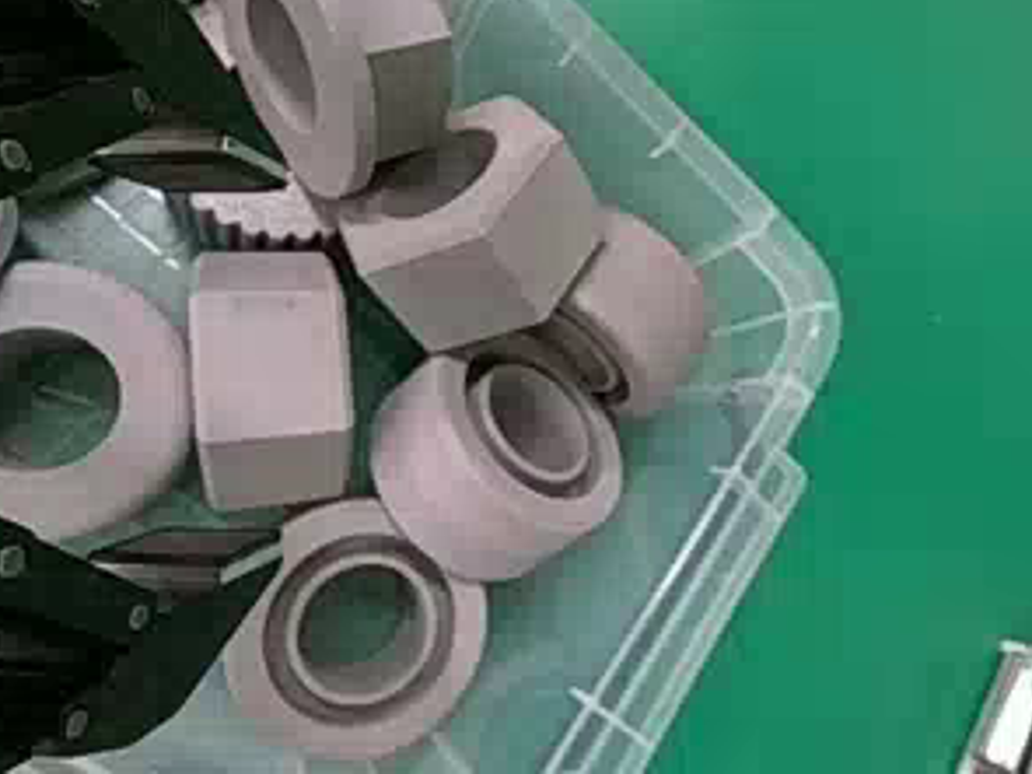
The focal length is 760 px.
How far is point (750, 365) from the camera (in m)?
0.32
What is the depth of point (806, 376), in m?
0.29
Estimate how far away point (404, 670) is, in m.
0.30
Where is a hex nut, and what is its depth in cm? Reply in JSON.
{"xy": [474, 225], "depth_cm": 24.8}
